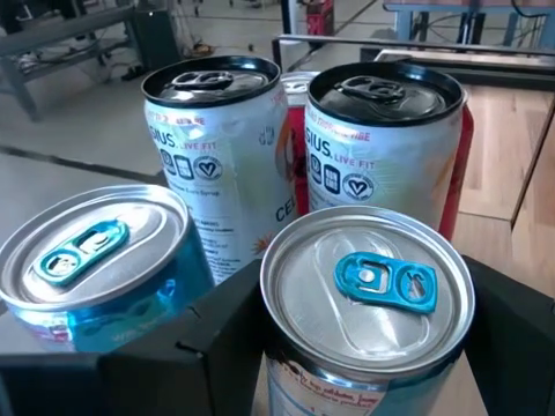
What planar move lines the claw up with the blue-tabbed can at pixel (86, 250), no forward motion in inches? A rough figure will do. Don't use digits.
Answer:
Left: three inches, up: zero inches.
